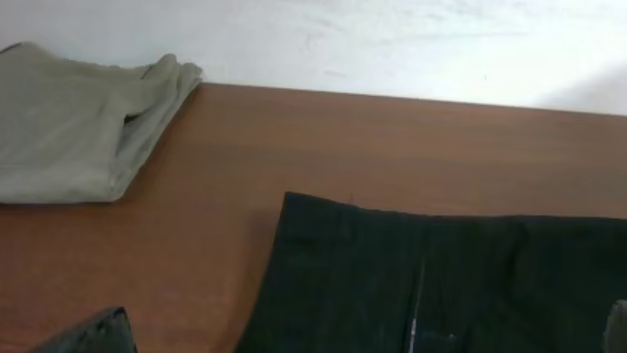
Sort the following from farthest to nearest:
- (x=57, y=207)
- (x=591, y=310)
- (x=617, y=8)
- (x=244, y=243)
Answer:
(x=617, y=8), (x=57, y=207), (x=244, y=243), (x=591, y=310)

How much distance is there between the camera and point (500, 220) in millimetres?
393

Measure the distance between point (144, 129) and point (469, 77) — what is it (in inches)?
15.02

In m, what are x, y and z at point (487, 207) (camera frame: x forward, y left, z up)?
(0.418, -0.155, -0.027)

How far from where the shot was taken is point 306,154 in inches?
19.30

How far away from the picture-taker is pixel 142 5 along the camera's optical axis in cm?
60.6

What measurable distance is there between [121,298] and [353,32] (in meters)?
0.396

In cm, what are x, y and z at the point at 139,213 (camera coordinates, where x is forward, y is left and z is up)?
(41.2, 13.8, -2.9)

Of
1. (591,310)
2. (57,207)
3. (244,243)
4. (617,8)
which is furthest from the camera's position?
(617,8)

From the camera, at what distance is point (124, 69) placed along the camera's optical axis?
63.9 centimetres

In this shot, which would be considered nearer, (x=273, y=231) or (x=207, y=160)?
(x=273, y=231)

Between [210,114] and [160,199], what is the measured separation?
16.6 centimetres

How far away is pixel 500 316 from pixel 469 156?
21.8 cm

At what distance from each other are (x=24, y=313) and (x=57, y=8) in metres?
0.437

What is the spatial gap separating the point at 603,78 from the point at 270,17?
42.3 centimetres

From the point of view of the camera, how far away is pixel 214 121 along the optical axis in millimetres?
548

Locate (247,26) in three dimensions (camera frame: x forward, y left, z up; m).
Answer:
(0.599, 0.078, 0.184)

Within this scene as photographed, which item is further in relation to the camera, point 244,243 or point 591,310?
point 244,243

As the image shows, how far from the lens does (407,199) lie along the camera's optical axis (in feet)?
1.407

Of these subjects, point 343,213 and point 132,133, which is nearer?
point 343,213

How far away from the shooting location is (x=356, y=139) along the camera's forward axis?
519 mm

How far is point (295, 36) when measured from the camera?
23.50 inches

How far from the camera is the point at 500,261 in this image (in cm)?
35.5
